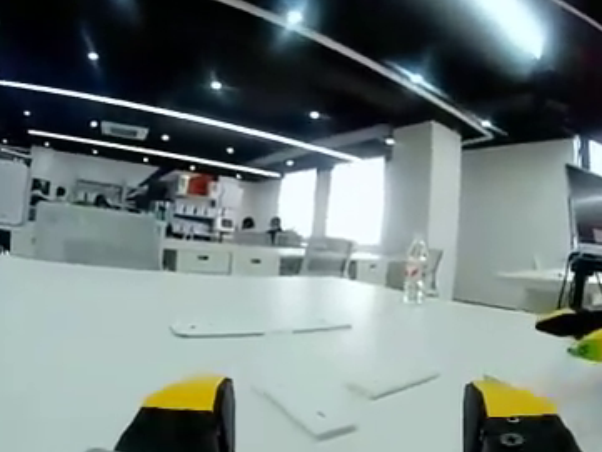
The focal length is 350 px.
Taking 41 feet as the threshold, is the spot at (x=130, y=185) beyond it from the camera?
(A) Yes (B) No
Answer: B
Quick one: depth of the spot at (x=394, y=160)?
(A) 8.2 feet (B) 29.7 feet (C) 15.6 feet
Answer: C
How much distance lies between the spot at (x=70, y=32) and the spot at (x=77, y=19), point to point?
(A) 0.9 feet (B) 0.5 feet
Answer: A
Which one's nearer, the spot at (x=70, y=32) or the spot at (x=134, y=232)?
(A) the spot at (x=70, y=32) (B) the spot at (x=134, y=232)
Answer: B
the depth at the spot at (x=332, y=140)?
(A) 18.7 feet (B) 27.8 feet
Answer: A
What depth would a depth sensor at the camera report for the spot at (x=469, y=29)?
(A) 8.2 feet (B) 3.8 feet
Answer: A
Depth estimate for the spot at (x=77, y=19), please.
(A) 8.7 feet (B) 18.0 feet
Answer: A
